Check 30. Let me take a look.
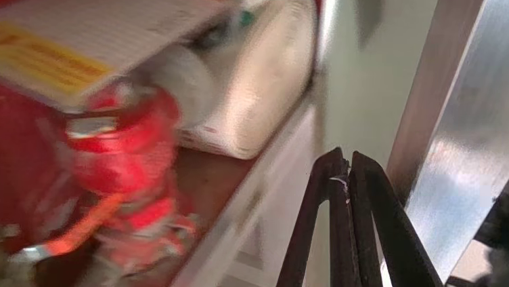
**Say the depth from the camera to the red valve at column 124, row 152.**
Depth: 41.8 centimeters.

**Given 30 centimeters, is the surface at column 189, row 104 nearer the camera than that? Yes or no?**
no

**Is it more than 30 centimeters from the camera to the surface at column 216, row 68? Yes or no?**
yes

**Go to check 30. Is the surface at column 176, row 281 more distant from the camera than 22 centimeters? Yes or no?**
yes

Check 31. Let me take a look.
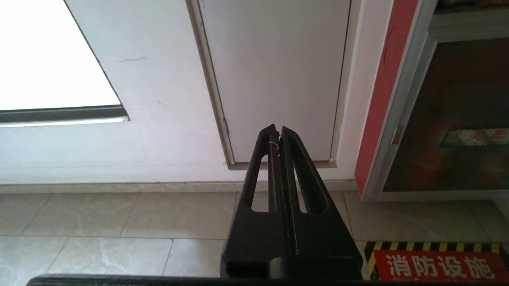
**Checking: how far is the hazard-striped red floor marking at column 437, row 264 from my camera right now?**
About 111.4 centimeters.

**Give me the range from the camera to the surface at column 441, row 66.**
I'd say 75.6 centimeters.

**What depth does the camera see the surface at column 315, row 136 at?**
I'd say 125.2 centimeters.

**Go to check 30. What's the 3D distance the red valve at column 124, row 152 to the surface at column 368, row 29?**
It's about 48.8 centimeters.

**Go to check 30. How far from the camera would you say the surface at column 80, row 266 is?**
Close to 50.6 centimeters.

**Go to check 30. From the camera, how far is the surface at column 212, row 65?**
Its depth is about 57.4 centimeters.

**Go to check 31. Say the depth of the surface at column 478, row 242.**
Somewhere near 116.0 centimeters.

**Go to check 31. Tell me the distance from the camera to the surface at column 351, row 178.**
138.4 centimeters or so.

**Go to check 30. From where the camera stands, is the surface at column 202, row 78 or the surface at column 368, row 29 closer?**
The surface at column 202, row 78 is closer to the camera.

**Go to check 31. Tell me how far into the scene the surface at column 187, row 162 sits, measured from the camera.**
Its depth is about 138.6 centimeters.

